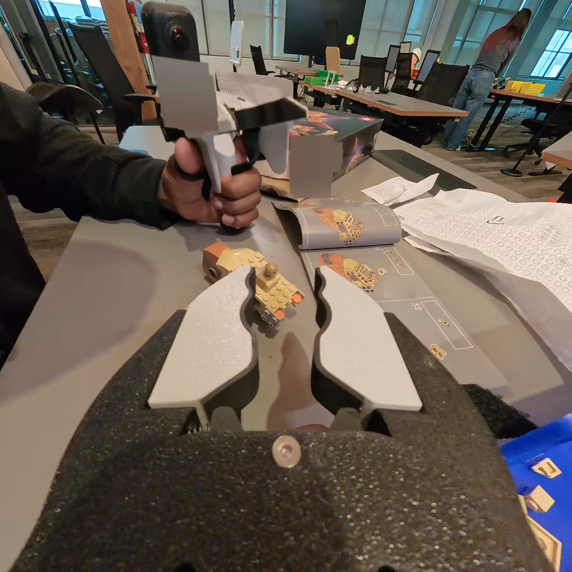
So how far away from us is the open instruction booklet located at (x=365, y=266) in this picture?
278 mm

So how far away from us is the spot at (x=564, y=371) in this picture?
200 mm

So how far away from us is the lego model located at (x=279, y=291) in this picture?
196 mm

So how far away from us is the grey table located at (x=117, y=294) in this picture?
230 mm

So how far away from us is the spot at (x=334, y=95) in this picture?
2759 mm

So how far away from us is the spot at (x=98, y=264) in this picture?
258 mm

